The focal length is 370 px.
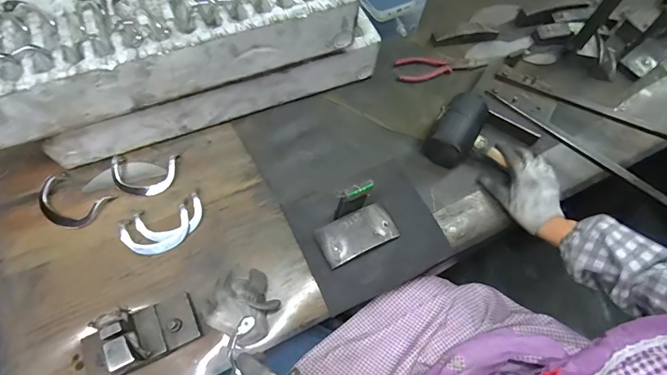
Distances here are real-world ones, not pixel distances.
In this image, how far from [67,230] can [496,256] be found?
148.0 centimetres

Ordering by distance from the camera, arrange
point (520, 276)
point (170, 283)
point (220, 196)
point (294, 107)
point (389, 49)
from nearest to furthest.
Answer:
point (170, 283) < point (220, 196) < point (294, 107) < point (389, 49) < point (520, 276)

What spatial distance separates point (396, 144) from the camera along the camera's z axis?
0.646 metres

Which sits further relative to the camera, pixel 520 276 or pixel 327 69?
pixel 520 276

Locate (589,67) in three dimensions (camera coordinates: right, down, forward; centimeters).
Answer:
(51.3, -24.0, 74.6)

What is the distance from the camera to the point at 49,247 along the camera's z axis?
529 mm

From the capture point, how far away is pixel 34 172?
0.573 meters

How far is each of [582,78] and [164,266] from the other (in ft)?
2.779

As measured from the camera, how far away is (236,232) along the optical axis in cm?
55.9

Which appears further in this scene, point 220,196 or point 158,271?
point 220,196

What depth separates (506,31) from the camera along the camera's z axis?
30.12 inches

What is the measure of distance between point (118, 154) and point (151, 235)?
0.514 ft

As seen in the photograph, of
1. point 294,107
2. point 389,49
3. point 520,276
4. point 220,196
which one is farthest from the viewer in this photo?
point 520,276

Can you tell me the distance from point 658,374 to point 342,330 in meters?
0.409

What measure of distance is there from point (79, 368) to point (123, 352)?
108 millimetres

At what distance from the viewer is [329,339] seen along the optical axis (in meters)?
0.574

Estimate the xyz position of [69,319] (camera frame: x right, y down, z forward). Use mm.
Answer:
(-343, 172, 485)

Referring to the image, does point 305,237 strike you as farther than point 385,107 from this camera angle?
No

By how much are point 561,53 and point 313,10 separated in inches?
23.48

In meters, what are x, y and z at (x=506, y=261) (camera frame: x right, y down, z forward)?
(0.717, 0.306, 1.542)

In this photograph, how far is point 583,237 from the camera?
49.3 centimetres

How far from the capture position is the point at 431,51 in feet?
2.420

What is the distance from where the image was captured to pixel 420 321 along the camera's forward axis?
1.858 ft
